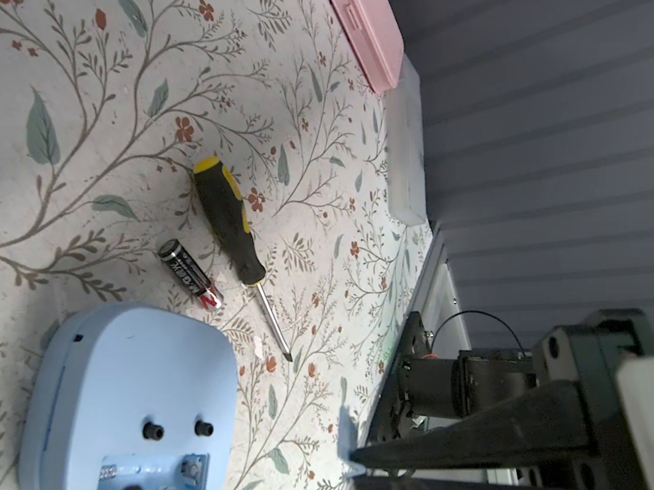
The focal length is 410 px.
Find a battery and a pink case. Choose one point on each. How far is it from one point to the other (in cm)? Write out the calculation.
Battery: pixel (172, 252), depth ≈ 22.4 cm
Pink case: pixel (367, 2), depth ≈ 43.9 cm
Offset in the image plane ≈ 30.6 cm
Depth offset = 43.9 − 22.4 = 21.5 cm
Distance = √(offset in the image plane² + depth offset²) = √(30.6² + 21.5²) = 37.4 cm
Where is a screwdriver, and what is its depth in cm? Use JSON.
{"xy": [221, 197], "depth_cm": 24.2}
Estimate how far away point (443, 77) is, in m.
0.574
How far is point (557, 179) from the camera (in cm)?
57.4
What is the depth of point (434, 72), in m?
0.576
